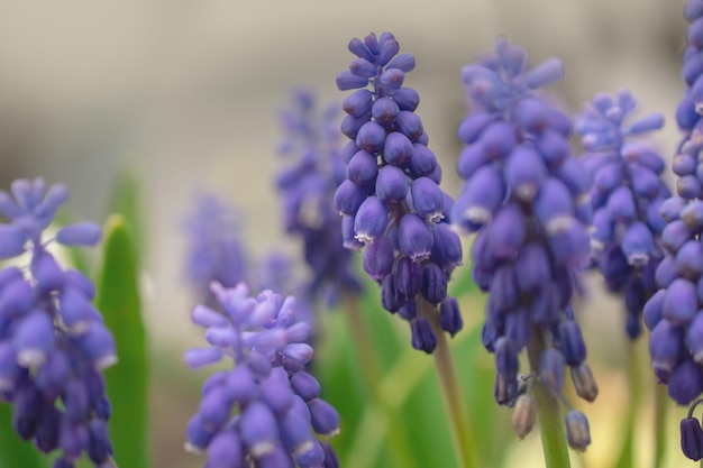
distance camera to the foreground flower spike at column 526, row 227 (mm) = 150
distance camera to the tiny bell-shaped floret at column 258, row 429 (mm) = 144
the foreground flower spike at column 526, row 227 width (mm) = 15
real length of the foreground flower spike at column 526, row 227 (mm) = 47
